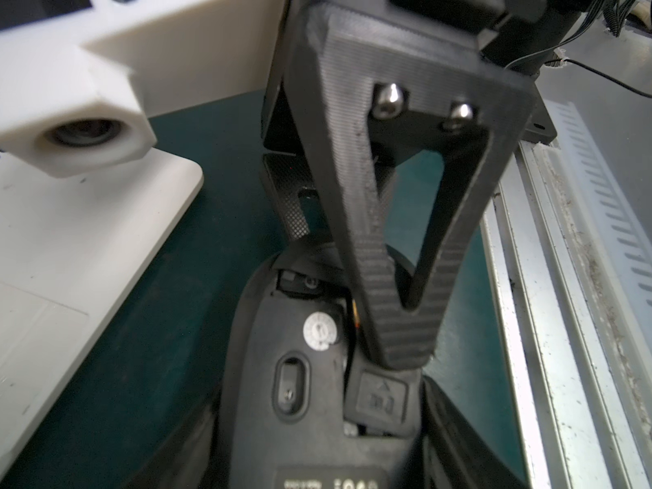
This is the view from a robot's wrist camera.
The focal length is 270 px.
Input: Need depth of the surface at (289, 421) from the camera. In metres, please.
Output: Roughly 0.065 m
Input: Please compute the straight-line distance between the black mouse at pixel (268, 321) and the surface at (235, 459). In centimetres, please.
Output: Roughly 2.8 cm
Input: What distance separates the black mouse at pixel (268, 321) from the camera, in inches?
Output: Roughly 2.9 in
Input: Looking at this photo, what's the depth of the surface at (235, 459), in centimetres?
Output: Roughly 6.2 cm
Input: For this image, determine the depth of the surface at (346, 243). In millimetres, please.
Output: Roughly 65 mm
